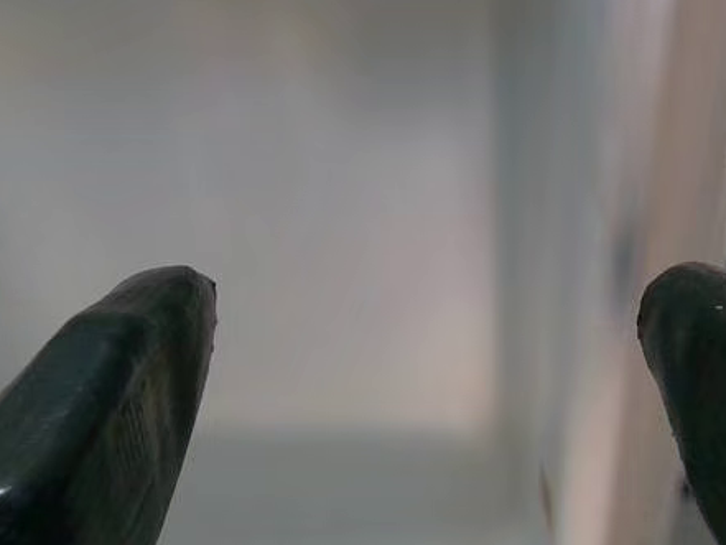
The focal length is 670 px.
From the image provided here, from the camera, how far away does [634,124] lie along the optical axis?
0.368 feet

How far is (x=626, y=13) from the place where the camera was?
0.10 metres

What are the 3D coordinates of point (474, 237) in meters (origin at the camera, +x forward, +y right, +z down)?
(0.189, 0.032, -0.010)

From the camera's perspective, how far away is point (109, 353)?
2.72 inches

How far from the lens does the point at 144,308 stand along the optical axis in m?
0.08

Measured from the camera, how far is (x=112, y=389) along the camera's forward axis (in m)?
0.07

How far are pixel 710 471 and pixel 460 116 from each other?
0.11 meters

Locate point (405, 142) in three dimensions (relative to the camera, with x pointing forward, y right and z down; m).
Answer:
(0.172, 0.011, -0.034)

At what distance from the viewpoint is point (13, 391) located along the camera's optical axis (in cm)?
6.4

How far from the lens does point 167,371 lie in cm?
8.0

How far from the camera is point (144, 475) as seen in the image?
74 mm

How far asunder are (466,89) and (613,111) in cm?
5.6

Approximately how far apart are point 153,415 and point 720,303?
7.0 centimetres

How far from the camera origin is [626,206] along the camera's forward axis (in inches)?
4.60

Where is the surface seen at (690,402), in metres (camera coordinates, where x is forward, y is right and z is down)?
(0.086, 0.043, 0.017)
